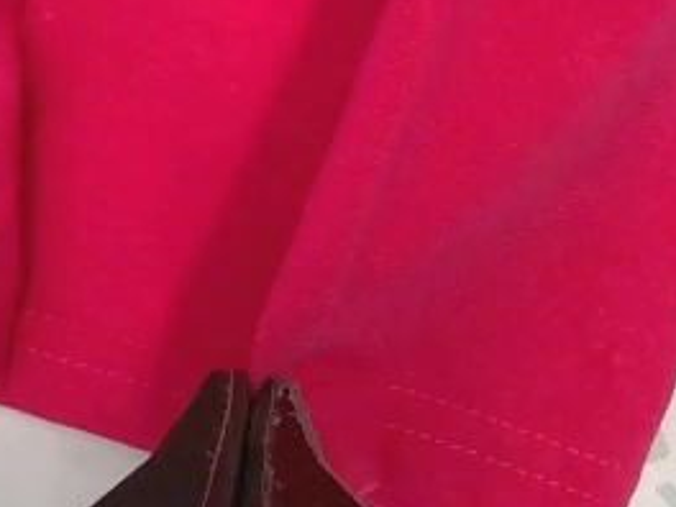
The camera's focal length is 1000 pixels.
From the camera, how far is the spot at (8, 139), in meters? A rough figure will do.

Roughly 0.17 m.

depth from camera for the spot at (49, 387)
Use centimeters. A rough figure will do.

19 cm.

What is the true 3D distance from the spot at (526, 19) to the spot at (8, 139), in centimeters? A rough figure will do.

My estimate is 9 cm.

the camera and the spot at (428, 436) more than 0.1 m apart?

yes

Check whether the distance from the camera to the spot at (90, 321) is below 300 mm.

yes

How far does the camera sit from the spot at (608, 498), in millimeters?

Roughly 190 mm.

